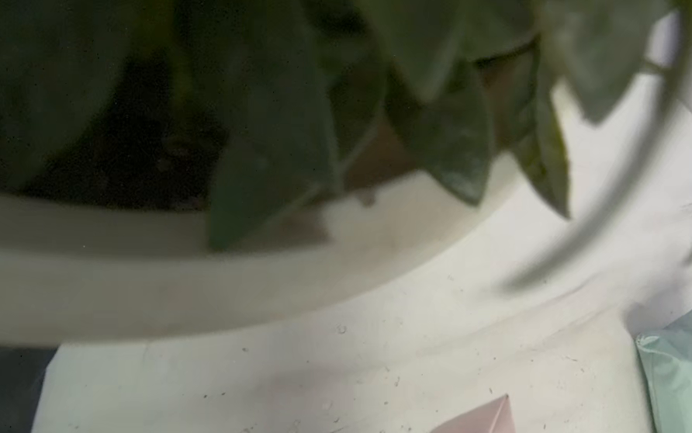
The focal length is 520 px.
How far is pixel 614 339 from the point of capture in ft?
1.042

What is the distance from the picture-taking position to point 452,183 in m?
0.071

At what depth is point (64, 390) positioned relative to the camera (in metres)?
0.180

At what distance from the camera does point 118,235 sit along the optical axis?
5.7 cm

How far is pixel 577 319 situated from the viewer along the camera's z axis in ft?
0.982

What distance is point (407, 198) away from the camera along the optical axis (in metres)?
0.069

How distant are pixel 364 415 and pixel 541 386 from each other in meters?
0.117

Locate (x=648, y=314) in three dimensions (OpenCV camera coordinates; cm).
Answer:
(21.7, 6.6, 33.8)

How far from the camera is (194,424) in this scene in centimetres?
19.6

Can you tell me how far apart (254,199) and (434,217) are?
0.99 inches

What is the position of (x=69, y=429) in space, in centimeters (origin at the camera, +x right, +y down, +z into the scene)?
(-8.2, 6.2, 18.0)

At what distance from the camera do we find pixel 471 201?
7.2 cm

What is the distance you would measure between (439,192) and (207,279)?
0.031m

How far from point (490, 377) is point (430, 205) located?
218mm

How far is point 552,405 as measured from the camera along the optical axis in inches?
11.20

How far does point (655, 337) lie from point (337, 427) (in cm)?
22.1

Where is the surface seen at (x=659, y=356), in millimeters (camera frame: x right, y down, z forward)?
(206, 86, 306)
